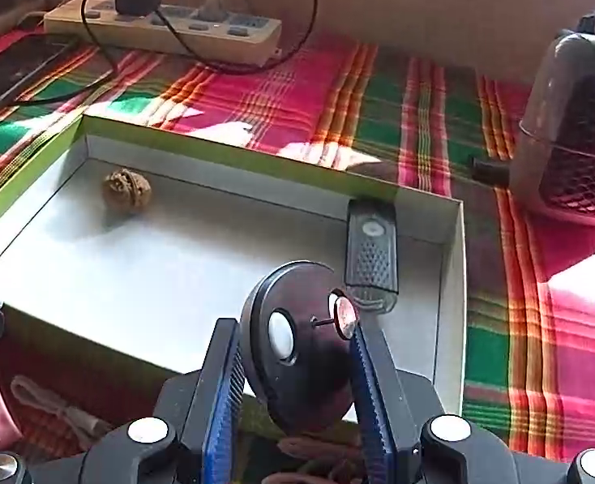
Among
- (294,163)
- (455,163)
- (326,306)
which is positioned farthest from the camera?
(455,163)

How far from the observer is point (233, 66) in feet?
1.440

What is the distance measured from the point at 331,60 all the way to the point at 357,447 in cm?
39.6

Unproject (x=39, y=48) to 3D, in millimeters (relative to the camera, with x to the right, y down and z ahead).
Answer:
(-254, -187, 416)

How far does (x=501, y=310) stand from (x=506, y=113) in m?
0.263

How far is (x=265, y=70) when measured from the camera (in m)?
0.438

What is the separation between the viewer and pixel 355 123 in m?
0.389

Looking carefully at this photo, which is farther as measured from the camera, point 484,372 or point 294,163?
point 294,163

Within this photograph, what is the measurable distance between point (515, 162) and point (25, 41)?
47.1cm

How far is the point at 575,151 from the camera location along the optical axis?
27.8 centimetres

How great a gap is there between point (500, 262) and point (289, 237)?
0.131 meters

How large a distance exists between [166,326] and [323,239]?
0.335 feet

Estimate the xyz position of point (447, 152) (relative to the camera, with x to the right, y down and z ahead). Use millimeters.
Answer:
(118, -69, 377)

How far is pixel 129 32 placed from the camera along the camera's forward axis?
0.443m

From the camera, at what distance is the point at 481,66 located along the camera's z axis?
0.501m

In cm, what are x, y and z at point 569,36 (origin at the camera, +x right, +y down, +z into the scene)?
(17.4, -12.8, 26.4)

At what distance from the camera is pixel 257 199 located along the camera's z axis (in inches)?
11.74

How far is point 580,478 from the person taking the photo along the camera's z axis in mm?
64

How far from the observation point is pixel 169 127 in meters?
0.349

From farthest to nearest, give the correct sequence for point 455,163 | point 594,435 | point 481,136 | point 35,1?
point 35,1
point 481,136
point 455,163
point 594,435

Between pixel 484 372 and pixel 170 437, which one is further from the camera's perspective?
pixel 484 372

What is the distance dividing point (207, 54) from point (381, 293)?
31.2 centimetres

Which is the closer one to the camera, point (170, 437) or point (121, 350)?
point (170, 437)
